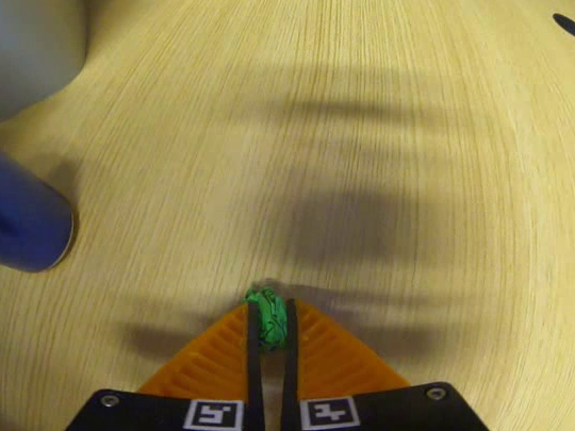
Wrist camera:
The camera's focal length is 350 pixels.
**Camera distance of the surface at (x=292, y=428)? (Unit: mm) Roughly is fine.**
The surface at (x=292, y=428) appears at a camera distance of 62 millimeters.

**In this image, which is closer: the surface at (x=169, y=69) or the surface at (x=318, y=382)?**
For the surface at (x=169, y=69) versus the surface at (x=318, y=382), closer to the camera is the surface at (x=318, y=382).

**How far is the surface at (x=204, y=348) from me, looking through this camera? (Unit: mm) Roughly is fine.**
The surface at (x=204, y=348) sits 106 millimeters from the camera.

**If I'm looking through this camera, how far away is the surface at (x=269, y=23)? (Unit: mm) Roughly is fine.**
The depth of the surface at (x=269, y=23) is 206 millimeters.

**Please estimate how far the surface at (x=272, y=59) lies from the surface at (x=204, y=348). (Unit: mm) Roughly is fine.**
The estimated distance from the surface at (x=204, y=348) to the surface at (x=272, y=59) is 189 millimeters.

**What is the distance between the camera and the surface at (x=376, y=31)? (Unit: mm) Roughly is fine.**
The camera sees the surface at (x=376, y=31) at a depth of 200 millimeters.

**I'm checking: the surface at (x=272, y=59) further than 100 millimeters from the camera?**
Yep.

